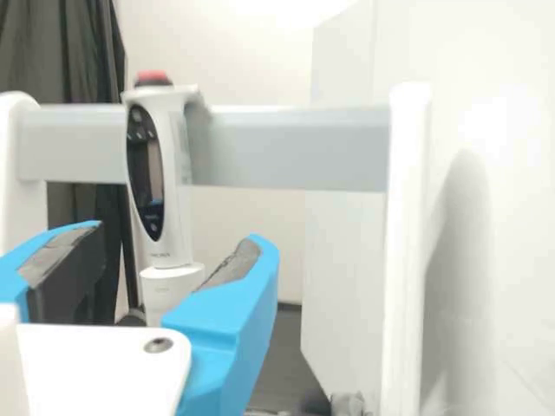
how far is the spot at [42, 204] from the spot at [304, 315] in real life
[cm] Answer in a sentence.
The spot at [304, 315] and the spot at [42, 204] are 36.0 cm apart.

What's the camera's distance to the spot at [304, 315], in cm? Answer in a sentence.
From the viewpoint of this photo, the spot at [304, 315] is 53.4 cm away.

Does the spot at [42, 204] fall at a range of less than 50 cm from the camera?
yes

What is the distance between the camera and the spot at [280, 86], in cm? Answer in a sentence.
Measured from the camera, the spot at [280, 86] is 105.9 cm away.

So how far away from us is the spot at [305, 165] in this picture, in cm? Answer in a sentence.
In this image, the depth of the spot at [305, 165] is roughly 22.7 cm.

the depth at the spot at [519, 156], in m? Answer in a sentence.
The camera sees the spot at [519, 156] at a depth of 0.201 m.

